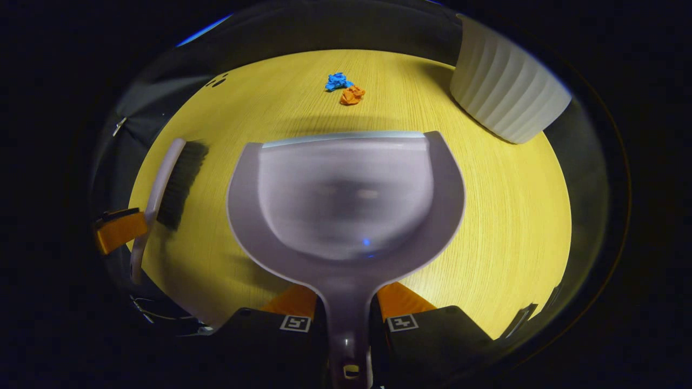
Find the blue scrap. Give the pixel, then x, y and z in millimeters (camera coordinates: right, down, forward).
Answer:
[337, 82], at (-15, -201, 207)

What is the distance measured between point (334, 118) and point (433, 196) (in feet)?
0.522

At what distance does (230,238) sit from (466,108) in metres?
0.376

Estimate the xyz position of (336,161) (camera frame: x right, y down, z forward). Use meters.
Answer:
(-0.010, -0.043, 0.170)

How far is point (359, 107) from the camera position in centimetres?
20.6

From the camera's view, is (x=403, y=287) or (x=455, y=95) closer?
(x=403, y=287)

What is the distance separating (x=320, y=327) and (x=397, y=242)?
10.3cm

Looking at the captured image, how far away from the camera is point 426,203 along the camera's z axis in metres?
0.150

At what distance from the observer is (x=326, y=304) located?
0.090m

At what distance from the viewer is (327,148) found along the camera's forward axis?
172mm

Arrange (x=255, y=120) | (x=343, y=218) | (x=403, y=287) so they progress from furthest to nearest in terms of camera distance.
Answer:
(x=255, y=120), (x=343, y=218), (x=403, y=287)

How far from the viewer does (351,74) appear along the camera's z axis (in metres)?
0.242

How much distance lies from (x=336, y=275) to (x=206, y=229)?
17.2 centimetres

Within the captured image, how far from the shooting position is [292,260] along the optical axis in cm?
13.0

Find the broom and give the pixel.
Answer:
(167, 183)

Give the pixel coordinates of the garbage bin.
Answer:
(505,92)

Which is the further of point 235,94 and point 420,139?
point 235,94

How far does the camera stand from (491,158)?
0.546 feet

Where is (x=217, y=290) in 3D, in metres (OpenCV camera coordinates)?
(-0.154, 0.124, 0.133)

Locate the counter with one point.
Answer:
(513, 216)

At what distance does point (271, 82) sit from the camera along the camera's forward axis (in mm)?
253
